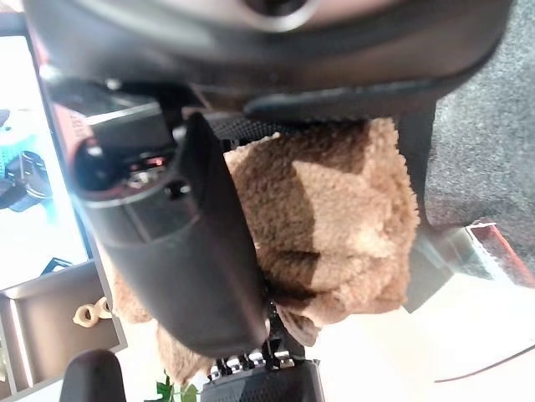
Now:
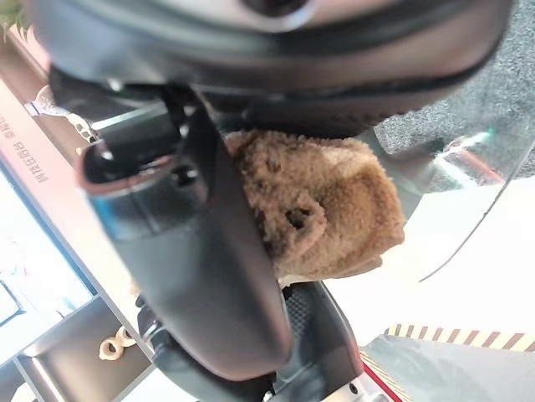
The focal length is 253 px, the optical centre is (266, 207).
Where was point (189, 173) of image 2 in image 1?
moved
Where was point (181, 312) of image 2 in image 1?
moved
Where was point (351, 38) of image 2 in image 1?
on the gripper
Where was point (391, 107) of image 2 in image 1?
on the gripper
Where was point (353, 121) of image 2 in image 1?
on the gripper
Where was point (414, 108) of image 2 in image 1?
on the gripper
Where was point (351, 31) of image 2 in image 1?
on the gripper
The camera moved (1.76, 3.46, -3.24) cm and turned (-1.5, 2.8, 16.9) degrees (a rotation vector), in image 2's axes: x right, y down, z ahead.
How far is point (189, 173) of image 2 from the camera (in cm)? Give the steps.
Same point in image 1: it moved, so can't triangulate
Depth ~ 5.7 cm
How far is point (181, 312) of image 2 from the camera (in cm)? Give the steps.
Same point in image 1: it moved, so can't triangulate
Depth ~ 7.5 cm
